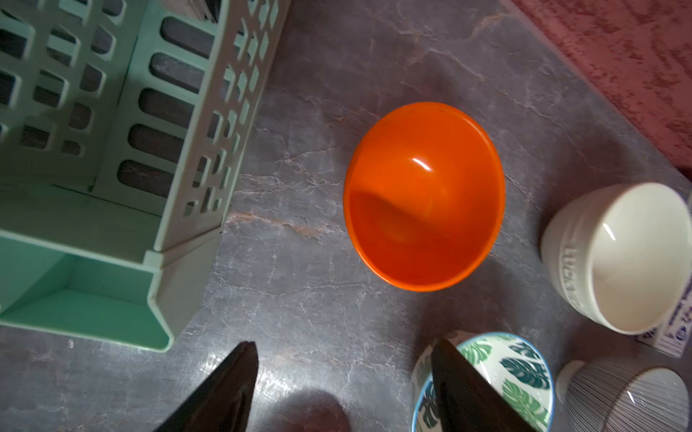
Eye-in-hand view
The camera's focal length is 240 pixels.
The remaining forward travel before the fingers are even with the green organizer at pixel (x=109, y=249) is 1.8 centimetres.
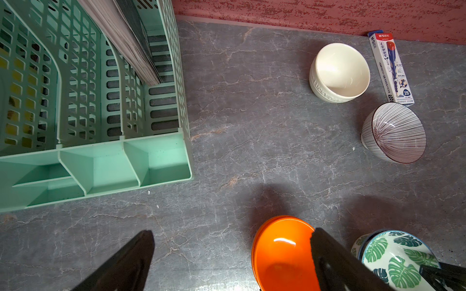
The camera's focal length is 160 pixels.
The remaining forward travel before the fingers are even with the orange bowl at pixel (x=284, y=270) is 9.1 centimetres.
